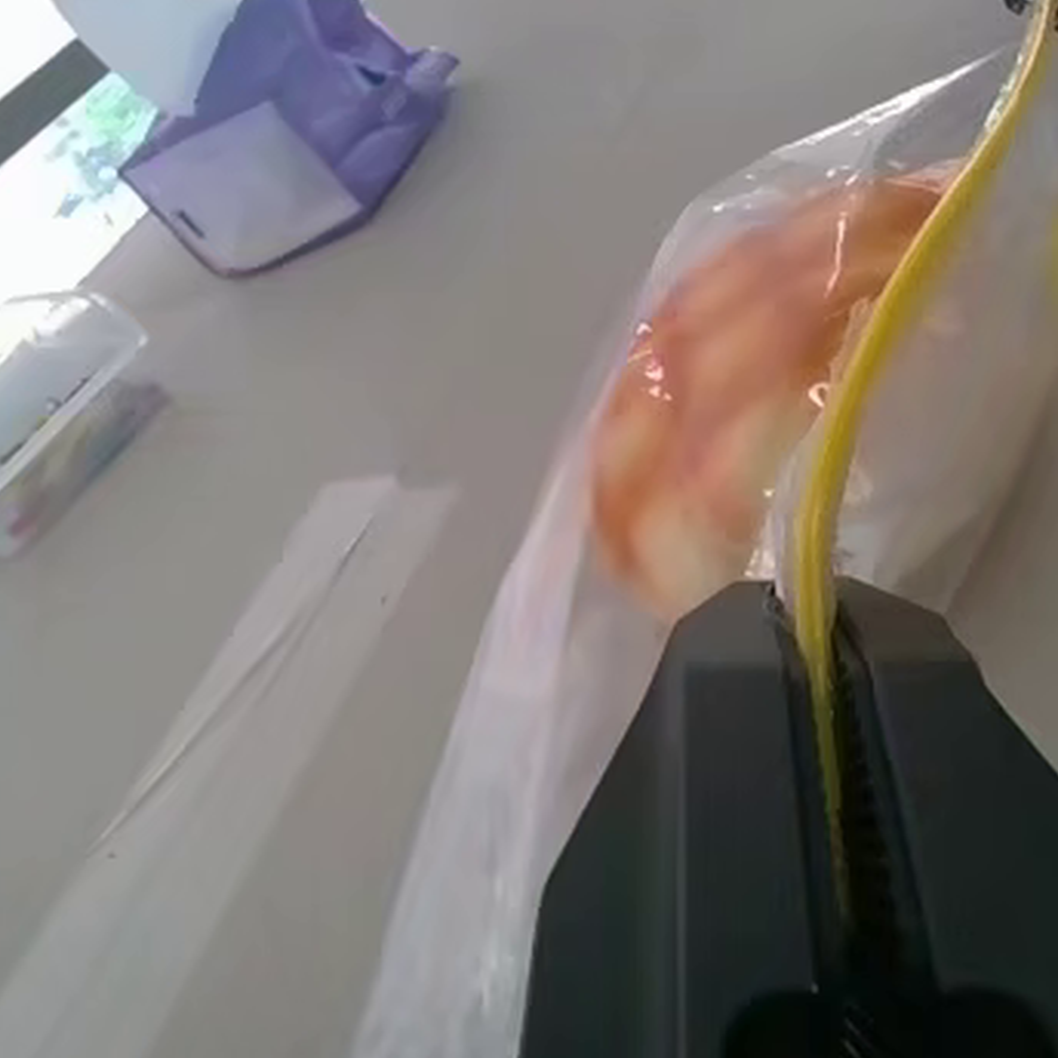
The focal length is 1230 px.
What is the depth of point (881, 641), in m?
0.082
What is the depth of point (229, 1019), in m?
0.216
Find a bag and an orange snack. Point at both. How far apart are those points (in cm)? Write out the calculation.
Bag: at (659, 512), depth ~ 19.4 cm
Orange snack: at (715, 398), depth ~ 19.5 cm
Gap in the image plane ~ 2.0 cm
Depth gap = 19.5 - 19.4 = 0.1 cm
Distance = sqrt(gap in the image plane**2 + depth gap**2) = sqrt(2.0**2 + 0.1**2) = 2.0 cm
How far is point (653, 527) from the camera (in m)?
0.195
